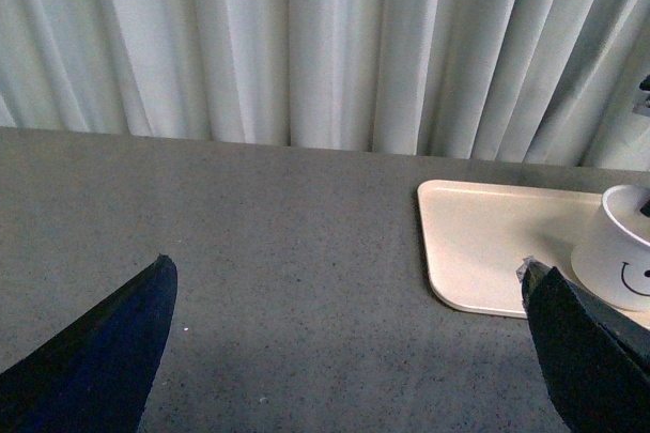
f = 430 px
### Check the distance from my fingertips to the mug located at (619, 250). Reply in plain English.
Distance from the fingertips to the mug located at (619, 250): 36.8 centimeters.

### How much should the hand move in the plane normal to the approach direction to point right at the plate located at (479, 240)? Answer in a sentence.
You'd move 18.9 centimeters right and 23.1 centimeters down.

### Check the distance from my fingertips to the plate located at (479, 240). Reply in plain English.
Distance from the fingertips to the plate located at (479, 240): 43.1 centimeters.

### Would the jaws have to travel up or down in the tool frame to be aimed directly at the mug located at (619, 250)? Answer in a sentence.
Go down.

